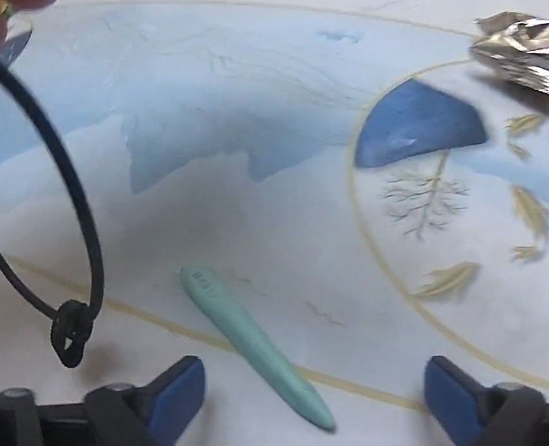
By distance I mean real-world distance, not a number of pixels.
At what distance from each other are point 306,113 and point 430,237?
4.40 inches

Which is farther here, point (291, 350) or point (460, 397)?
point (291, 350)

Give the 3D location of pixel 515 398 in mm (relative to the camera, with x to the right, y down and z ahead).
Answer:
(49, 36, 84)

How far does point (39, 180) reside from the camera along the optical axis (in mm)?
272

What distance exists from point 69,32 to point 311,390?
413 millimetres

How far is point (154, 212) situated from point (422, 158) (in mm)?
145

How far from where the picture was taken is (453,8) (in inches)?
14.24

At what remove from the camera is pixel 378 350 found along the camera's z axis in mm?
181

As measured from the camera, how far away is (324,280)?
204 millimetres

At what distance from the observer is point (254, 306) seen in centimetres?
20.0

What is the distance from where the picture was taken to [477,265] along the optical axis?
0.656ft

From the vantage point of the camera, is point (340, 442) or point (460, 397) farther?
point (340, 442)

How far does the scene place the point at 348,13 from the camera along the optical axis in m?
0.362

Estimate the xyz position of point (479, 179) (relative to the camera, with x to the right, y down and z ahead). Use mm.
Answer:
(107, -24, 232)

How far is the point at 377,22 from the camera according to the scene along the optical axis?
1.145 feet

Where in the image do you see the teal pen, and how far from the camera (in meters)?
(253, 348), 0.183 meters

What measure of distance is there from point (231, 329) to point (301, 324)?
29mm
